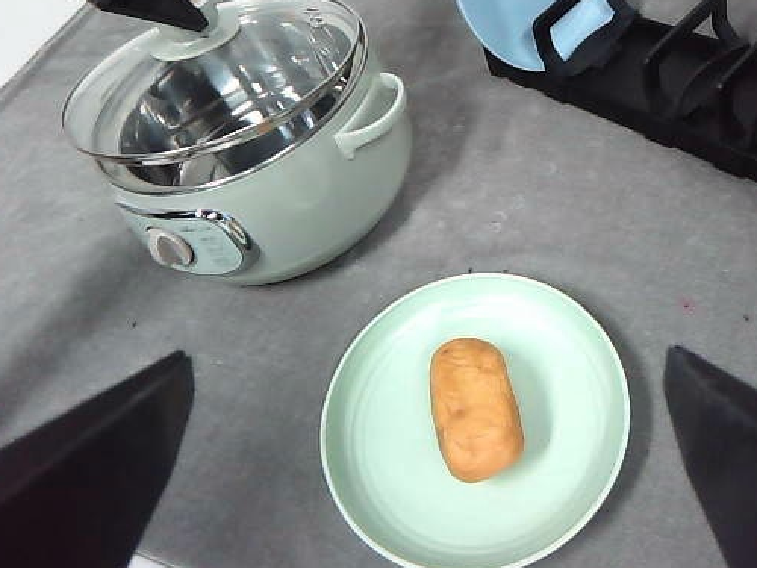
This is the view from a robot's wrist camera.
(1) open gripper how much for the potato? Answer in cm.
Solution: approximately 5.1 cm
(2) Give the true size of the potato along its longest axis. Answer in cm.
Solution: approximately 8.7 cm
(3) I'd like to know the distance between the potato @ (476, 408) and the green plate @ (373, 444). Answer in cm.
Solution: approximately 9.2 cm
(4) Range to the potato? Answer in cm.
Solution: approximately 40.5 cm
